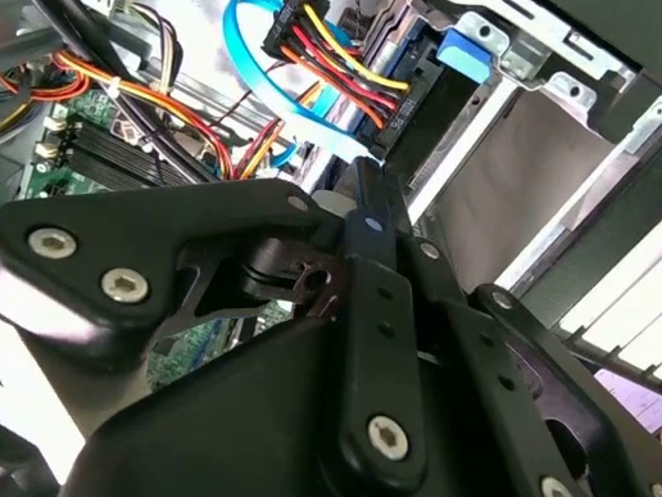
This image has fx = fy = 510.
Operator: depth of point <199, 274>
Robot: 9.9 cm.
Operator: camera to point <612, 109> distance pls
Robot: 15.1 cm.
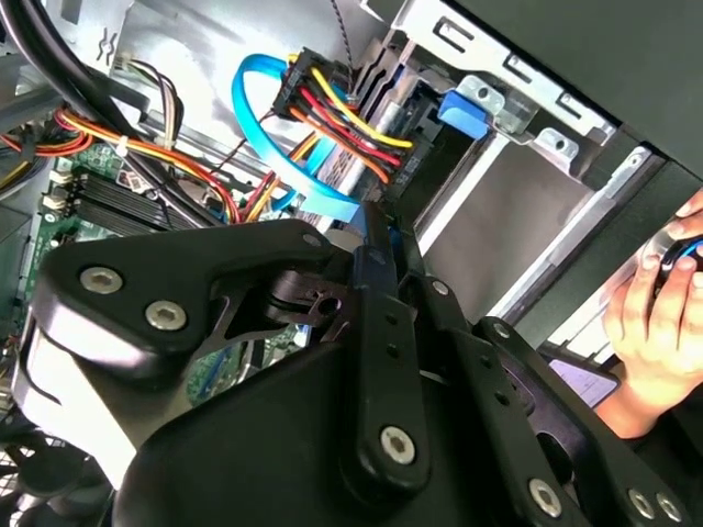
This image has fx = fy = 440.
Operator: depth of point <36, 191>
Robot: 30.5 cm.
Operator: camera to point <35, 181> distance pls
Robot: 30.0 cm.
